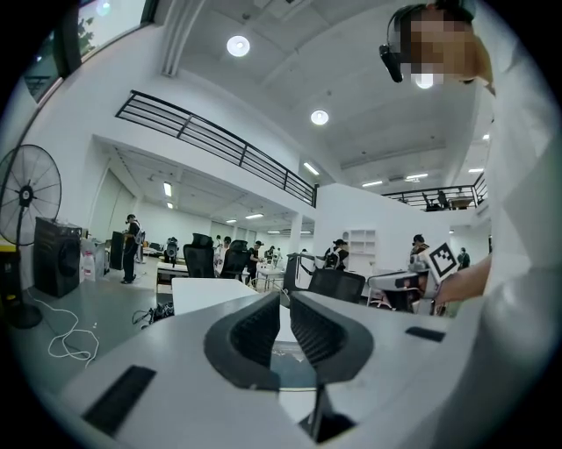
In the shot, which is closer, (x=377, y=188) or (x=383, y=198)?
(x=383, y=198)

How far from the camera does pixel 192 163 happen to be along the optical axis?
216.2cm

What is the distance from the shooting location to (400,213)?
2.676 m

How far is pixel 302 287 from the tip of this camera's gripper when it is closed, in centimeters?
334.3

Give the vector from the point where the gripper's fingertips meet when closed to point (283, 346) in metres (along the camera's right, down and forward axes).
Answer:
(-0.006, 0.392, 0.272)

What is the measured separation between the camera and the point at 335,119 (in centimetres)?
393.1

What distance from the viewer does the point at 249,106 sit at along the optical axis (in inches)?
119.31

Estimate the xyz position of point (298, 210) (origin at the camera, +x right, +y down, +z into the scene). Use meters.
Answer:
(0.480, -0.481, 4.073)

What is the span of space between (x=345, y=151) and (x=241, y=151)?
4761 millimetres

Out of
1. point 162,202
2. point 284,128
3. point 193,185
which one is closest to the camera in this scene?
point 193,185

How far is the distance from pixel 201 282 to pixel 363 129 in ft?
20.740

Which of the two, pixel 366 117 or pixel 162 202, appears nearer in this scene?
pixel 366 117

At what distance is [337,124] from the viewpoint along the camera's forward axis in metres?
4.120

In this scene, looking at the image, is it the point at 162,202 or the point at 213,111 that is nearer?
the point at 213,111

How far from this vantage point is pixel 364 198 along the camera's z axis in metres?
3.437

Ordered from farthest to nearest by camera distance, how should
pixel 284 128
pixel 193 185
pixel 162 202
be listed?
pixel 162 202, pixel 284 128, pixel 193 185

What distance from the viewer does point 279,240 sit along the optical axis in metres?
6.025

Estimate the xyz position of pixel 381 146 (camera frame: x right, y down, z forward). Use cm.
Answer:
(413.8, -330.4, 428.4)

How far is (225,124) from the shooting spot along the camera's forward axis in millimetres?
2758

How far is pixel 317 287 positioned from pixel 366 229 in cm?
288.5

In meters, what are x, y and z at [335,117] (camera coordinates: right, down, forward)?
(1.940, -3.973, 3.829)

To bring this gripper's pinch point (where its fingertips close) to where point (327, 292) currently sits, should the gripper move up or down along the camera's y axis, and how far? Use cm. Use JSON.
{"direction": "down", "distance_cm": 52.5}

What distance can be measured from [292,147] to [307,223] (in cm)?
294.5

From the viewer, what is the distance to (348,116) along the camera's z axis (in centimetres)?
362.9

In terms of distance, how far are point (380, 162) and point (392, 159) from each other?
59.2cm

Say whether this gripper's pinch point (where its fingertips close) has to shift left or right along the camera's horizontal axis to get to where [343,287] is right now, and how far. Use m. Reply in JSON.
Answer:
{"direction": "right", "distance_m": 0.492}

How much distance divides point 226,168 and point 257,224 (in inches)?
136.42
